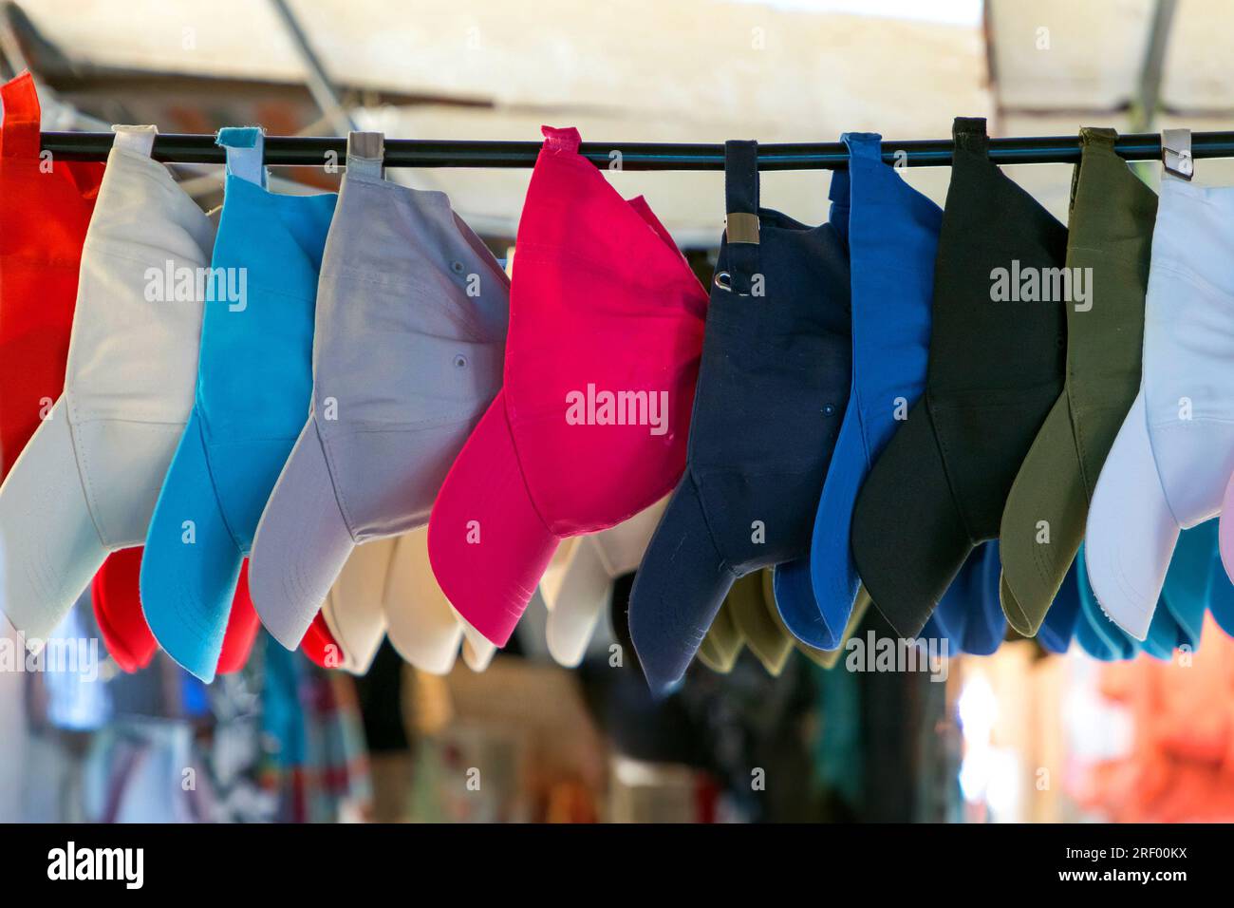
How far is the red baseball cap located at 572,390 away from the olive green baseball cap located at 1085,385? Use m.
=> roughly 0.243 m
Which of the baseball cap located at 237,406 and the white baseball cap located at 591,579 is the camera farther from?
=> the white baseball cap
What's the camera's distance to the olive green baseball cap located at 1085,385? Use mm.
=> roughly 826 mm
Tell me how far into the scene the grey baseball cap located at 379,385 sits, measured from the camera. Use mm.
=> roughly 846 mm
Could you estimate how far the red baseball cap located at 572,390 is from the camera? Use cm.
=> roughly 84.0 cm
